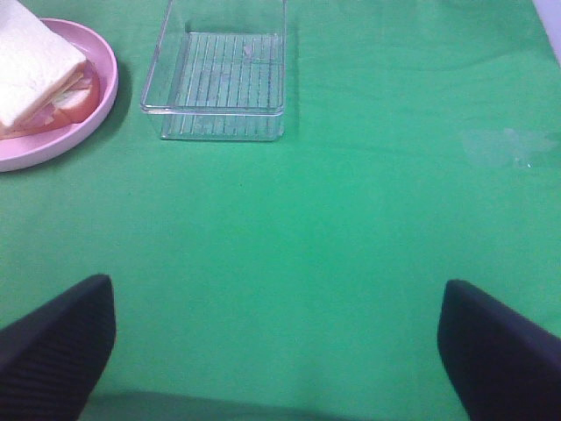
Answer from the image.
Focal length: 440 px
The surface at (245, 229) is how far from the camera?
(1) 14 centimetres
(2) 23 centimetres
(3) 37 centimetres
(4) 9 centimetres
(3)
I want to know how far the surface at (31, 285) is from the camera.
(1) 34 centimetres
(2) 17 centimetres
(1)
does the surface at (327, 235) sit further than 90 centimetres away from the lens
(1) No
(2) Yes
(1)
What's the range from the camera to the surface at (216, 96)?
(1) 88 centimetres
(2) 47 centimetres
(2)
